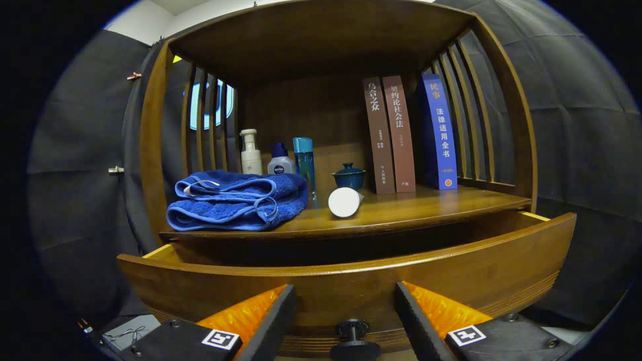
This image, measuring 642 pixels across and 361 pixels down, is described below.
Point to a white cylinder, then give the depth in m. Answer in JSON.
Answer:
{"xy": [345, 203], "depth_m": 0.251}

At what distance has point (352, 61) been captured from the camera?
0.473 metres

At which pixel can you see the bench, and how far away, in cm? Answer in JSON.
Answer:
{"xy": [391, 212], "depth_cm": 25.1}

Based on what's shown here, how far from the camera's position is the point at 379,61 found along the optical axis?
18.46 inches

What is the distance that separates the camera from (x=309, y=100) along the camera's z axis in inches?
22.19

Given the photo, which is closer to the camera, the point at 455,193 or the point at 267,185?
the point at 267,185

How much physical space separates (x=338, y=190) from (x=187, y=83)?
1.272 feet

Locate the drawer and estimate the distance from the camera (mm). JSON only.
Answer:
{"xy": [345, 281], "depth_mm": 128}

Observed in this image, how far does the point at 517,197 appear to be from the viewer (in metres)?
0.218

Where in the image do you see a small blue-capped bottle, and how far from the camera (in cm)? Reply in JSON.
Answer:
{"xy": [280, 159], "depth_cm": 47.1}

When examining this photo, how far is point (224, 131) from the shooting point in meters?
0.486

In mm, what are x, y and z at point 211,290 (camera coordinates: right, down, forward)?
(-93, 98, 138)

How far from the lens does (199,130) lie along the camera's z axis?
0.381 meters

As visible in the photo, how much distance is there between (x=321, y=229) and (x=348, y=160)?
37.0 cm

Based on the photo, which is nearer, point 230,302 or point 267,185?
point 230,302

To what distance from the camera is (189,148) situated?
0.346 meters

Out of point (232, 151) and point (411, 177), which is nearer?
point (411, 177)

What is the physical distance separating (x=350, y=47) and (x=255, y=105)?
322mm

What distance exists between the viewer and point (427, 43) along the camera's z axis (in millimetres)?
342

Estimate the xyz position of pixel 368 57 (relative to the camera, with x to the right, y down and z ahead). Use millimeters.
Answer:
(105, -354, 450)

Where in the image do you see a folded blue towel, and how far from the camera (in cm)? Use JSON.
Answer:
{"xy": [238, 201], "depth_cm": 24.5}

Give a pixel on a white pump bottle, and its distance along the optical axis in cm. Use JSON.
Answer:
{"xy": [251, 153], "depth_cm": 45.3}

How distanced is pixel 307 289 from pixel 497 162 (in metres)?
0.944
